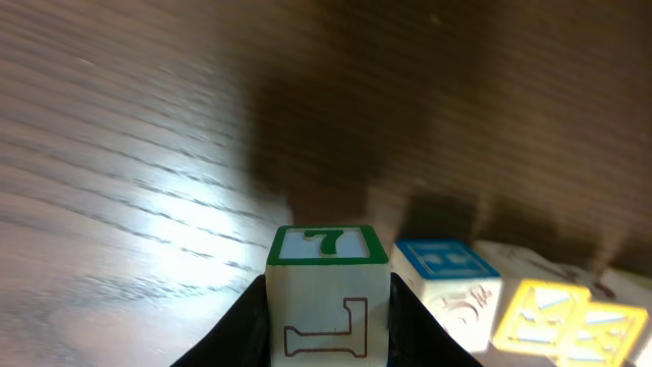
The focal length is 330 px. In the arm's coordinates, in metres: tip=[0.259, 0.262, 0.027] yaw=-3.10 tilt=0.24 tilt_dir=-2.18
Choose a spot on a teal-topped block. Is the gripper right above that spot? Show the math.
Teal-topped block: at (344, 245)
Going straight down, the gripper lands at: (322, 303)
Gap right in the picture ≈ 0.006 m
Gap up in the picture ≈ 0.019 m
Picture right, in the arm's axes = (cos(yaw), sin(yaw)) = (cos(-3.10), sin(-3.10)) = (-0.999, -0.042)
Picture up, in the arm's axes = (-sin(yaw), cos(yaw)) = (0.042, -0.999)
Move = gap right × picture right + gap up × picture up = 0.006 × (-0.999, -0.042) + 0.019 × (0.042, -0.999) = (-0.005, -0.019) m
New position = tip + move = (0.259, 0.262) + (-0.005, -0.019) = (0.254, 0.243) m
Length of the move = √((-0.005)² + (-0.019)²) = 0.01965 m
Lined up (within 0.02 m)? 0.01965 < 0.02, so yes
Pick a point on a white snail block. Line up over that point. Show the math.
White snail block: at (449, 276)
Going straight down, the gripper lands at: (322, 303)
Gap right in the picture ≈ 0.045 m
Gap up in the picture ≈ -0.001 m
Picture right, in the arm's axes = (cos(yaw), sin(yaw)) = (cos(-3.10), sin(-3.10)) = (-0.999, -0.042)
Picture up, in the arm's axes = (-sin(yaw), cos(yaw)) = (0.042, -0.999)
Move = gap right × picture right + gap up × picture up = 0.045 × (-0.999, -0.042) + (-0.001) × (0.042, -0.999) = (-0.045, -0.001) m
New position = tip + move = (0.259, 0.262) + (-0.045, -0.001) = (0.214, 0.261) m
Length of the move = √((-0.045)² + (-0.001)²) = 0.045 m
Lined up already (within 0.02 m)? 0.045 ≥ 0.02, so no
